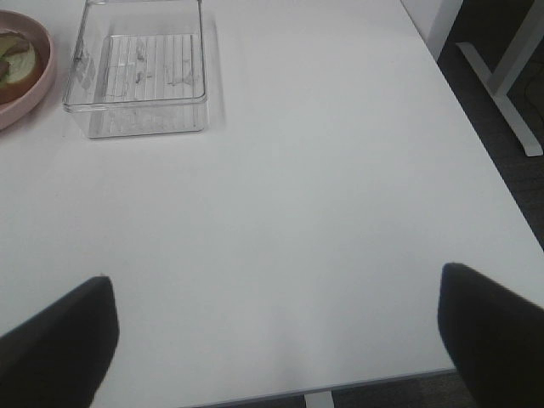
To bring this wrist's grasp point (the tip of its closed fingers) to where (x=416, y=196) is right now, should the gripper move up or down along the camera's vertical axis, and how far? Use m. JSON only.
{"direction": "up", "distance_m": 0.024}

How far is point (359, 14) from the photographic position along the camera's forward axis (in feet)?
1.892

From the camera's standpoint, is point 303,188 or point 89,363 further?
point 303,188

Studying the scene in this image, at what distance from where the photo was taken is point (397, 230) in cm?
38.4

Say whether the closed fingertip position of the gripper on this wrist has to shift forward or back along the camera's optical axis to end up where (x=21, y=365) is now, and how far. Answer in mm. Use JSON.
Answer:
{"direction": "back", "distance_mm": 43}

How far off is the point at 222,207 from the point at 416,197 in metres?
0.185

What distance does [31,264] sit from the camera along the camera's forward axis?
0.354 m

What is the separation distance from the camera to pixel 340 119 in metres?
0.463

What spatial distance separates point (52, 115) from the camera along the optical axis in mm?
452

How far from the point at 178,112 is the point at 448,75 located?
138.7cm

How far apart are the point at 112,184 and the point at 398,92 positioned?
326 mm

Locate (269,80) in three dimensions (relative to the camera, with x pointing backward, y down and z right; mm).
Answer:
(-496, -127, -3)

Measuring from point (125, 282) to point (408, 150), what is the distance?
11.77 inches

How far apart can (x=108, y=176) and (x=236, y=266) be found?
0.513ft

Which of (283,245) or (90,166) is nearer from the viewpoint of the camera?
(283,245)

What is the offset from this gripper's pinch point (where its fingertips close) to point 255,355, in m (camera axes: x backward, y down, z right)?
(-0.199, 0.093, -0.013)

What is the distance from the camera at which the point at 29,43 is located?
0.480 m

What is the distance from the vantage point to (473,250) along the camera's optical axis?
1.234 feet

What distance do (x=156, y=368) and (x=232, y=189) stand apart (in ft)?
0.544

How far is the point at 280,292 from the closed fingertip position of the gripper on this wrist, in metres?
0.233

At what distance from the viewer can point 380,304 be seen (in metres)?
0.345

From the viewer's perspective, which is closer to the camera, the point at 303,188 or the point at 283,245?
the point at 283,245

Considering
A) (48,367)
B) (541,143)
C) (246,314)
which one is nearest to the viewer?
(48,367)

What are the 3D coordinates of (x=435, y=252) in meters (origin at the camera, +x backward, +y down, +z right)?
(-0.374, 0.056, 0.143)

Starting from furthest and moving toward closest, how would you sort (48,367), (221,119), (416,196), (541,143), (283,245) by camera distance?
(541,143)
(221,119)
(416,196)
(283,245)
(48,367)

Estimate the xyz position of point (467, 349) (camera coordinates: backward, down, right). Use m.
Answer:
(-0.107, 0.040, 0.049)

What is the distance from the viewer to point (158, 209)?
1.275 ft
